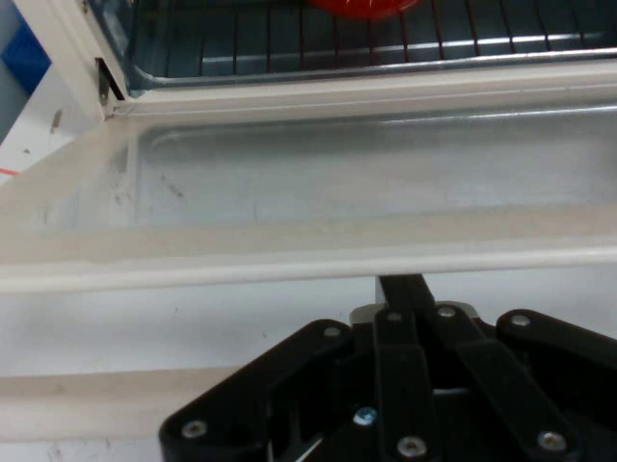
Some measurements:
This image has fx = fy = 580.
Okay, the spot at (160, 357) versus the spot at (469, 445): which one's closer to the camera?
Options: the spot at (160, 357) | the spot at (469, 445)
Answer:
the spot at (469, 445)
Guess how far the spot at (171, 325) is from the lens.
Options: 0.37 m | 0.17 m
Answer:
0.37 m
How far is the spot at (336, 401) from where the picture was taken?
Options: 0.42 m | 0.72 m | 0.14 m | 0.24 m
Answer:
0.14 m
